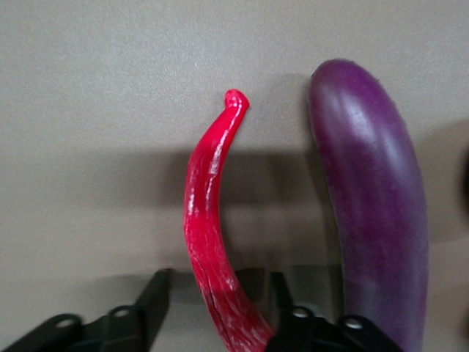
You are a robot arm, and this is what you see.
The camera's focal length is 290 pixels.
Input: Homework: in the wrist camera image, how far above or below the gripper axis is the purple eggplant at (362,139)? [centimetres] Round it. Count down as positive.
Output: -8
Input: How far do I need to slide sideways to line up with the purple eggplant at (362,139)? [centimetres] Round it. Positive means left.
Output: -6
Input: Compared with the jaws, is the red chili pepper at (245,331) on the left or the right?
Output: right
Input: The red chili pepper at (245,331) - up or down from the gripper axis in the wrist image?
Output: down
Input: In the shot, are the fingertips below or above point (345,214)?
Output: below
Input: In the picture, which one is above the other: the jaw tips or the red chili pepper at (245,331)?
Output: the jaw tips
